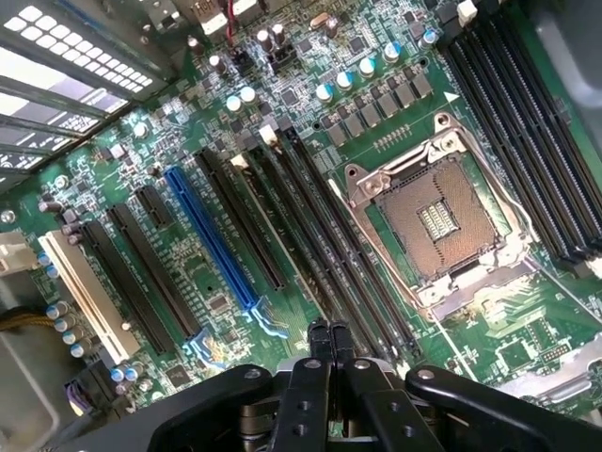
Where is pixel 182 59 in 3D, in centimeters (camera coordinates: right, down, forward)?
(-6.6, -9.6, 20.8)

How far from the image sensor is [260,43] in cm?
19.7

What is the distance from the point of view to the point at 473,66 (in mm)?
194

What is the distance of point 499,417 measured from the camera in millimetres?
83

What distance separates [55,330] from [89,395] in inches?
2.00

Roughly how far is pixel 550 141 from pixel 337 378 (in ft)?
0.561

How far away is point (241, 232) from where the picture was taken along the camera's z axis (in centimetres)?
20.5

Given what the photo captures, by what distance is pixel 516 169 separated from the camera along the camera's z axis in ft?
0.646

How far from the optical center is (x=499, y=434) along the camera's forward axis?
8.3 centimetres

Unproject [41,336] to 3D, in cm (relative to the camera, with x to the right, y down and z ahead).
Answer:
(-15.6, 6.4, 22.1)

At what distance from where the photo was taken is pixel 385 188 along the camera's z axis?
0.672 feet

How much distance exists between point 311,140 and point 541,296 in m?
0.157

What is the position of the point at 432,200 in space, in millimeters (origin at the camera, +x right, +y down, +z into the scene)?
(73, -17, 204)

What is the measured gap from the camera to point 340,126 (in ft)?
0.669

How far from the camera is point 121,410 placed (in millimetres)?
226

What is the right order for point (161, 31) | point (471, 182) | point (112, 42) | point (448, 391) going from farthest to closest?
point (471, 182)
point (161, 31)
point (112, 42)
point (448, 391)

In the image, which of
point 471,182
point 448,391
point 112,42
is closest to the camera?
point 448,391

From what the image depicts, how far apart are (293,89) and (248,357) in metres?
0.159

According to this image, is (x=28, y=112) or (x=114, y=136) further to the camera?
(x=114, y=136)

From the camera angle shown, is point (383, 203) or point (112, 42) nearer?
point (112, 42)

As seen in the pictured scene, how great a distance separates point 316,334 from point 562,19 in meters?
0.193

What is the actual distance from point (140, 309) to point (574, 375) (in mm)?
217

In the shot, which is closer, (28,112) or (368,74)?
(28,112)
